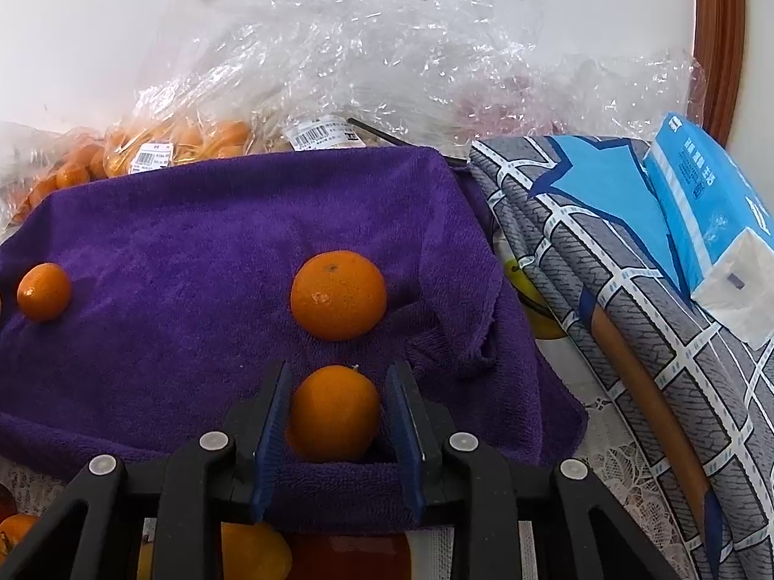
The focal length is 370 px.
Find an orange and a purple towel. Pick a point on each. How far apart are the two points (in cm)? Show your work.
Orange: at (339, 298), depth ≈ 15.0 cm
Purple towel: at (181, 262), depth ≈ 21.8 cm
Difference in the image plane ≈ 10.0 cm
Depth difference = 21.8 - 15.0 = 6.8 cm
Distance = sqrt(difference in the image plane^2 + depth difference^2) = sqrt(10.0^2 + 6.8^2) = 12.1 cm
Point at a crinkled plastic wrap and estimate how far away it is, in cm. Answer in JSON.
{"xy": [429, 60], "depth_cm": 29.0}
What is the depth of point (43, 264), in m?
0.182
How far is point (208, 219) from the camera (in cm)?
25.0
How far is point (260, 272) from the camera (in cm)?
20.6
